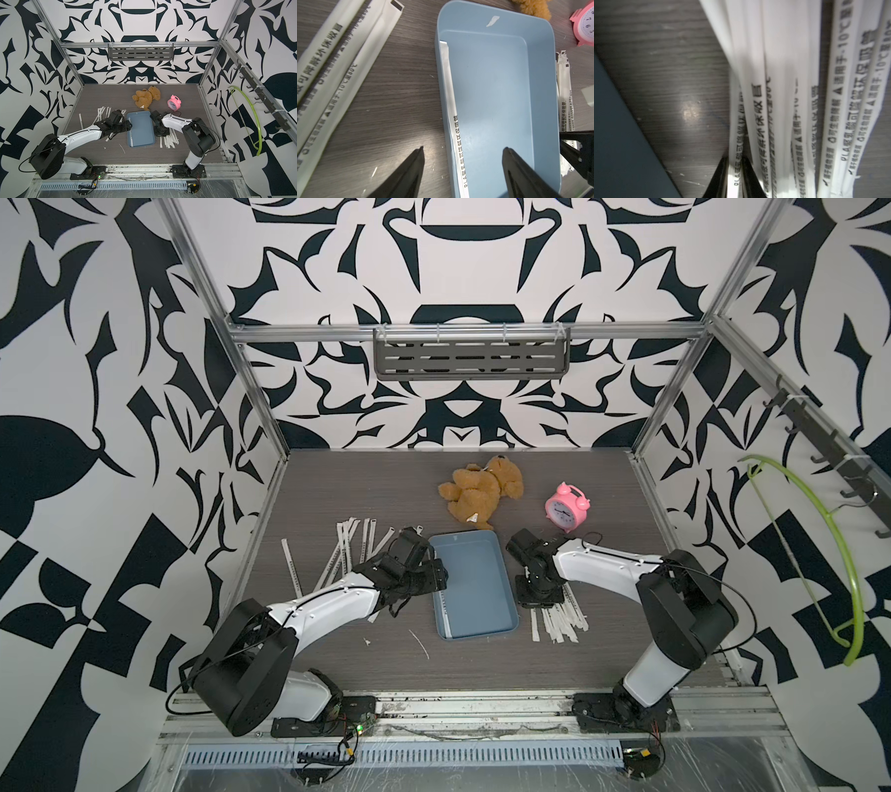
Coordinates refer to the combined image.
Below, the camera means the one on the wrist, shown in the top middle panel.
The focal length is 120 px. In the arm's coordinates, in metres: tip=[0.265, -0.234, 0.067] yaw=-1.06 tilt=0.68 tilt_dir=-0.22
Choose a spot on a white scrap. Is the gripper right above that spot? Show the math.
White scrap: pixel (492, 20)
Where the gripper would land: (440, 136)
Offset right in the picture ~ 0.055 m
Offset up in the picture ~ 0.132 m
Picture right, in the arm's axes = (cos(yaw), sin(yaw)) = (cos(-1.06), sin(-1.06)) = (0.489, -0.872)
Picture up, in the arm's axes = (-sin(yaw), cos(yaw)) = (0.872, 0.489)
Move = offset right * picture right + offset up * picture up = 0.055 * (0.489, -0.872) + 0.132 * (0.872, 0.489) = (0.142, 0.017) m
Goal = tip + move = (0.265, -0.234) + (0.142, 0.017) = (0.407, -0.217) m
Length of the move = sqrt(0.142**2 + 0.017**2) = 0.143 m
Lined up (within 0.02 m)? 0.143 >= 0.02, so no
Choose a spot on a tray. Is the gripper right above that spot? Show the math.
Tray: pixel (490, 89)
Where the gripper would land: (440, 136)
Offset right in the picture ~ 0.070 m
Offset up in the picture ~ 0.054 m
Picture right, in the arm's axes = (cos(yaw), sin(yaw)) = (cos(-1.06), sin(-1.06)) = (0.489, -0.872)
Picture up, in the arm's axes = (-sin(yaw), cos(yaw)) = (0.872, 0.489)
Move = offset right * picture right + offset up * picture up = 0.070 * (0.489, -0.872) + 0.054 * (0.872, 0.489) = (0.081, -0.035) m
Goal = tip + move = (0.265, -0.234) + (0.081, -0.035) = (0.346, -0.269) m
Length of the move = sqrt(0.081**2 + (-0.035)**2) = 0.088 m
Lined up (within 0.02 m)? 0.088 >= 0.02, so no
